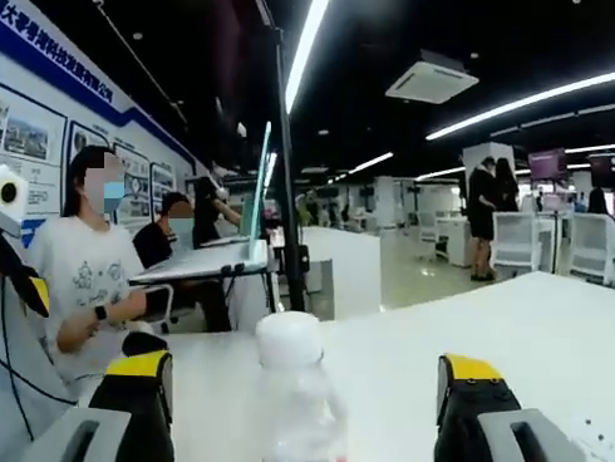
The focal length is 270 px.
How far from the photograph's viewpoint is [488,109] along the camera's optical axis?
10.919ft

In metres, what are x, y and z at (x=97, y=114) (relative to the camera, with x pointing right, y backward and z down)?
(-1.911, -1.683, -1.096)

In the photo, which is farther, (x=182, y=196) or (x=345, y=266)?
(x=345, y=266)

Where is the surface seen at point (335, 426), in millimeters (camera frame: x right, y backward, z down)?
(18, -127, 116)

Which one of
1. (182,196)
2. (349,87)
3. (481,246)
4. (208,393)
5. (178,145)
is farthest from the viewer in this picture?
(178,145)

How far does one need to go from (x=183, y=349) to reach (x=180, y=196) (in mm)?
1583

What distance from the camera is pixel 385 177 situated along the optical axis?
509.2 centimetres

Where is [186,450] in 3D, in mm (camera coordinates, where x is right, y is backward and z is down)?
(-125, -182, 225)

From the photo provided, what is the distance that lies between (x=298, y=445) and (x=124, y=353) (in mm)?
429

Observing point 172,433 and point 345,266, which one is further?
point 345,266

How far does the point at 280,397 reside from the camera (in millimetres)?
122

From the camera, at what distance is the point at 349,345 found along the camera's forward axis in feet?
1.384

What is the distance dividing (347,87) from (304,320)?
3.783 meters

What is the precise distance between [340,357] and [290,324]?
11.99 inches

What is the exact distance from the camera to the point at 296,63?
7.792 ft

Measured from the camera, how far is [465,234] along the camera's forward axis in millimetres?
3470

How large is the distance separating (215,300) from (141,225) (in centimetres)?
171.6

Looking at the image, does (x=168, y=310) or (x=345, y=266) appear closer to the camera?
(x=168, y=310)

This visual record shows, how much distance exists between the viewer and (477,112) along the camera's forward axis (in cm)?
350.8

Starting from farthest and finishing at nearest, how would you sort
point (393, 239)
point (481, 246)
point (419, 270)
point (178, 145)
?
point (393, 239) → point (178, 145) → point (419, 270) → point (481, 246)

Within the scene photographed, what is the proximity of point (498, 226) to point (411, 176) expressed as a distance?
3.131m

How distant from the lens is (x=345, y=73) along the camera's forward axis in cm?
291.5

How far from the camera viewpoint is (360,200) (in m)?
5.083
